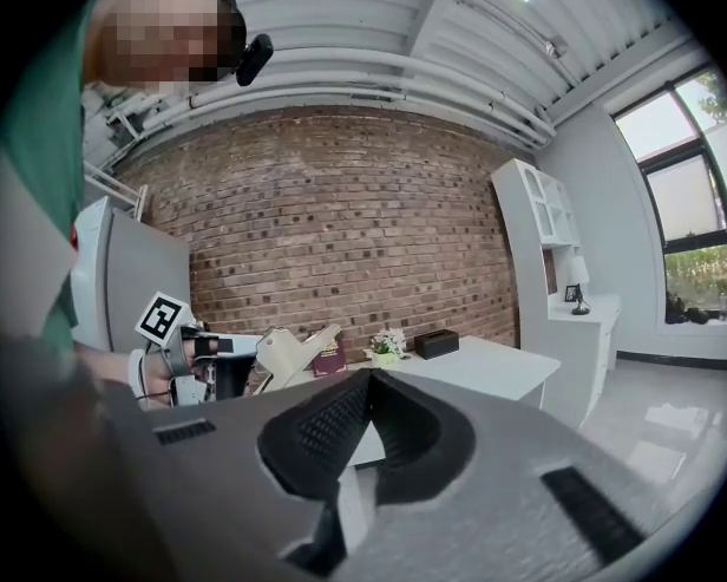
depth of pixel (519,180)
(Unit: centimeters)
85.7 centimeters.
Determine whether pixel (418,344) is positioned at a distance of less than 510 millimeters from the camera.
No.
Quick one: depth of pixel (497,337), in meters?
1.115 meters.
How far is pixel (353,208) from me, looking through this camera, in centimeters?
97.1 centimeters.
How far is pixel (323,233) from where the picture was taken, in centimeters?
94.3 centimeters.
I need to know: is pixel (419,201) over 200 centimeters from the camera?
No.
